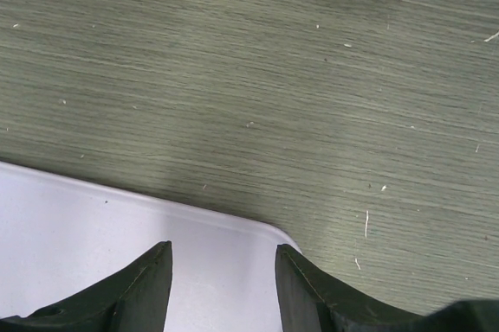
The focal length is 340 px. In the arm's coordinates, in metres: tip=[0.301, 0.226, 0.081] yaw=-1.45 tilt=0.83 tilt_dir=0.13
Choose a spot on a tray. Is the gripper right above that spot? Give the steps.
Tray: pixel (40, 236)
Where the gripper would land: (226, 234)
Gap right in the image ≈ -0.120 m
Gap up in the image ≈ -0.001 m
Image right, in the arm's axes = (cos(yaw), sin(yaw)) = (cos(-1.45), sin(-1.45)) = (0.121, -0.993)
Image up, in the arm's axes = (-sin(yaw), cos(yaw)) = (0.993, 0.121)
Move = gap right · image right + gap up · image up = -0.120 · (0.121, -0.993) + (-0.001) · (0.993, 0.121) = (-0.016, 0.119) m
Target = tip + move = (0.301, 0.226) + (-0.016, 0.119) = (0.285, 0.345) m
Length of the move = √((-0.016)² + 0.119²) = 0.120 m
Lined up (within 0.02 m)? 0.120 ≥ 0.02, so no
